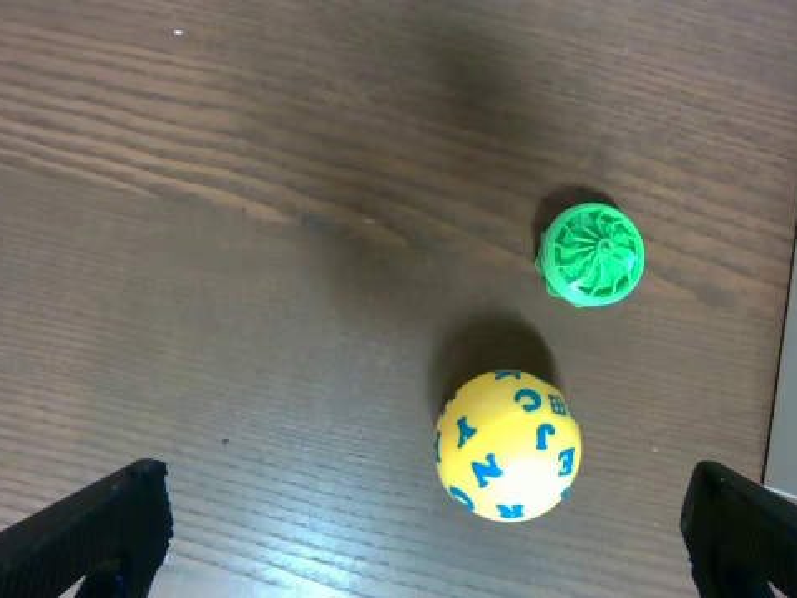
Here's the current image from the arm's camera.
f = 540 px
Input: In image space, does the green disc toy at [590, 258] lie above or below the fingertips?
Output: above
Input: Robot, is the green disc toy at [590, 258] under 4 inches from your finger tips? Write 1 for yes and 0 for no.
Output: 0
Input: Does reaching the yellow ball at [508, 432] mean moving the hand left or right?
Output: right
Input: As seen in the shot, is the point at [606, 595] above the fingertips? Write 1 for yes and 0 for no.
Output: 0
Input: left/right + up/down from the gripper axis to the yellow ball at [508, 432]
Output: 1.5 inches right / 2.9 inches down
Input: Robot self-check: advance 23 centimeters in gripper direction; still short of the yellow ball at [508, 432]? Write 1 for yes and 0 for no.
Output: 0
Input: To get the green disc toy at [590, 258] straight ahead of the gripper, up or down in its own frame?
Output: down
